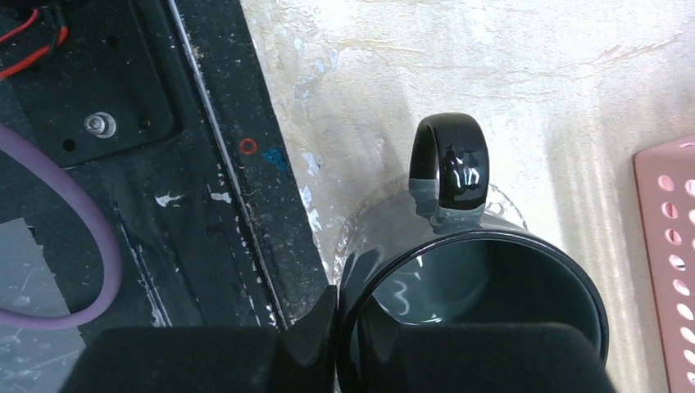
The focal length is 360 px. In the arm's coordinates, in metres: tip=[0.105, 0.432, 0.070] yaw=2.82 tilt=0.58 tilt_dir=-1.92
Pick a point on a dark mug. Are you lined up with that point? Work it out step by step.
Dark mug: pixel (450, 266)
Going straight down, the gripper lands at: (346, 247)
Error right in the image ≈ 0.047 m
Error up in the image ≈ 0.003 m
Image right, in the arm's axes = (cos(yaw), sin(yaw)) = (cos(2.82), sin(2.82)) = (-0.949, 0.316)
Image up, in the arm's axes = (-sin(yaw), cos(yaw)) = (-0.316, -0.949)
Move = error right × image right + error up × image up = 0.047 × (-0.949, 0.316) + 0.003 × (-0.316, -0.949) = (-0.046, 0.012) m
Goal = tip + move = (0.105, 0.432) + (-0.046, 0.012) = (0.059, 0.444) m
Distance to move = √((-0.046)² + 0.012²) = 0.048 m
Lined up (within 0.02 m)? 0.048 ≥ 0.02, so no
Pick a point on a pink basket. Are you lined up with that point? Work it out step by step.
Pink basket: pixel (665, 164)
Going straight down, the gripper lands at: (346, 247)
Error right in the image ≈ 0.160 m
Error up in the image ≈ 0.049 m
Image right, in the arm's axes = (cos(yaw), sin(yaw)) = (cos(2.82), sin(2.82)) = (-0.949, 0.316)
Image up, in the arm's axes = (-sin(yaw), cos(yaw)) = (-0.316, -0.949)
Move = error right × image right + error up × image up = 0.160 × (-0.949, 0.316) + 0.049 × (-0.316, -0.949) = (-0.167, 0.004) m
Goal = tip + move = (0.105, 0.432) + (-0.167, 0.004) = (-0.062, 0.436) m
Distance to move = √((-0.167)² + 0.004²) = 0.167 m
Lined up (within 0.02 m)? 0.167 ≥ 0.02, so no
